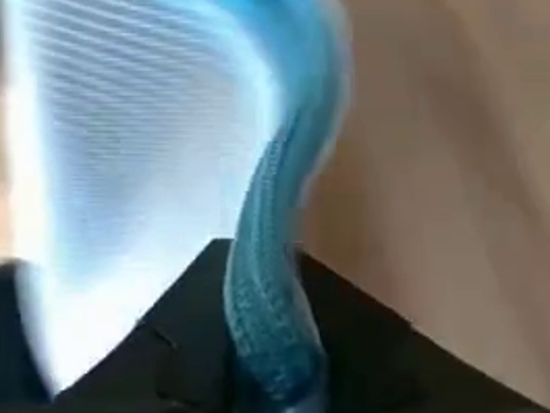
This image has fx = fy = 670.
The distance from the camera to the surface at (x=480, y=156) is 18.3 centimetres.
Between the surface at (x=480, y=156) and the surface at (x=353, y=117), the distance is 4.7 centimetres.
In this image, the depth of the surface at (x=443, y=50) is roughly 19.4 centimetres.
The estimated distance from the surface at (x=335, y=297) to the surface at (x=339, y=322) is 0.7 centimetres.
From the viewpoint of this photo, the surface at (x=349, y=391) is 6.6 centimetres away.
